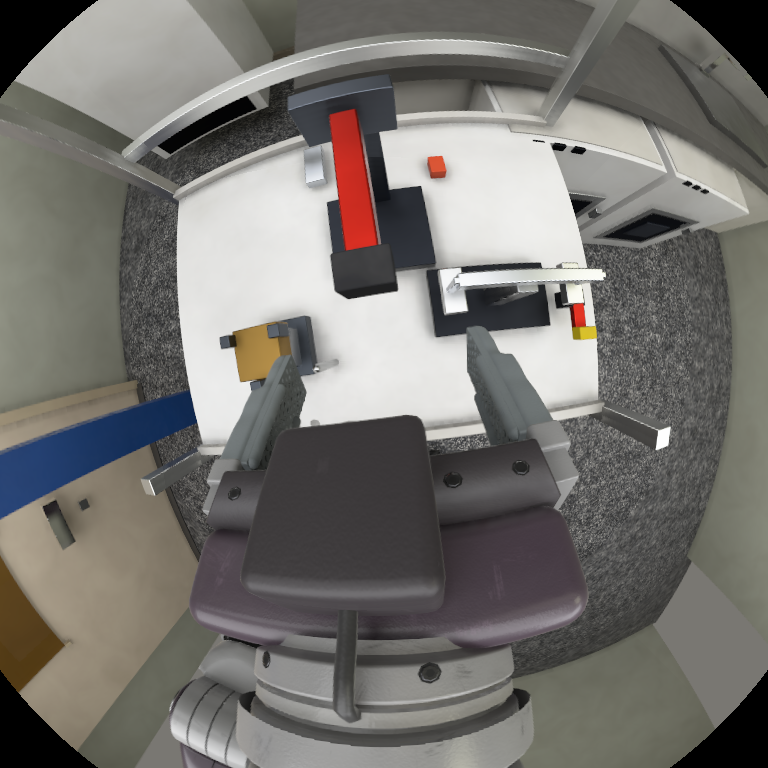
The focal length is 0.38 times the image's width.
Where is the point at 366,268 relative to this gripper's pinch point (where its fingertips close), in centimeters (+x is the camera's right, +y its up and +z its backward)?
(-1.0, 6.8, -3.1)

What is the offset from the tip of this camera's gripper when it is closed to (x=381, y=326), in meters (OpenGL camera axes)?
(-0.003, 0.093, -0.364)

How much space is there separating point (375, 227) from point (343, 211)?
29 mm

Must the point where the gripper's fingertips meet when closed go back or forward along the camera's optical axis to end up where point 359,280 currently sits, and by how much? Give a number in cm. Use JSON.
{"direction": "forward", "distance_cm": 3.3}

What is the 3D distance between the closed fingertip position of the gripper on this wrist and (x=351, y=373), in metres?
0.388

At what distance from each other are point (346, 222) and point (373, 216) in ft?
0.069

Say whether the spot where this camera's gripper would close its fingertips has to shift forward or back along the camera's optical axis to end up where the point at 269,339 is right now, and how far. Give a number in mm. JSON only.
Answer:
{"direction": "forward", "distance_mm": 254}

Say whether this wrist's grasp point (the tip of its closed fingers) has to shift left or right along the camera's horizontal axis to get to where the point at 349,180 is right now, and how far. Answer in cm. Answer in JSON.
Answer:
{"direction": "left", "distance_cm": 2.6}

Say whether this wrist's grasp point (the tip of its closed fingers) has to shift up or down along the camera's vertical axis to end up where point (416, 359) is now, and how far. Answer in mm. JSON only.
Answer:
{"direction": "up", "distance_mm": 32}

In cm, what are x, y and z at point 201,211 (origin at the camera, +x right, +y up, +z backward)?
(-44.1, 41.7, -51.2)

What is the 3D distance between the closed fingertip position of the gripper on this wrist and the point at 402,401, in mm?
387

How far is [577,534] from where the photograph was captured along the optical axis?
1446 mm

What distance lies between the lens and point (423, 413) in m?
0.541

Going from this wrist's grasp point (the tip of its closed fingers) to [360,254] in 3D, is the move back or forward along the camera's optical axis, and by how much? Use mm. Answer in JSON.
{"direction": "forward", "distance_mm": 30}

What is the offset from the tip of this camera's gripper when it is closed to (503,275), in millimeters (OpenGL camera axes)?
(129, 104, -118)

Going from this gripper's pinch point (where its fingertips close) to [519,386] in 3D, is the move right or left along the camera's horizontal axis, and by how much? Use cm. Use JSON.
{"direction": "right", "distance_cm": 5.3}

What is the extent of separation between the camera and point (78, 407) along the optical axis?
1.041m

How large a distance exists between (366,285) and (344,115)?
0.174 metres

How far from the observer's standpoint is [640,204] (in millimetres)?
608

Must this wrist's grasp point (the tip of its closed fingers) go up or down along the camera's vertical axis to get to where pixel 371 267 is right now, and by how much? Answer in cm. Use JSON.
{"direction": "up", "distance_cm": 6.8}
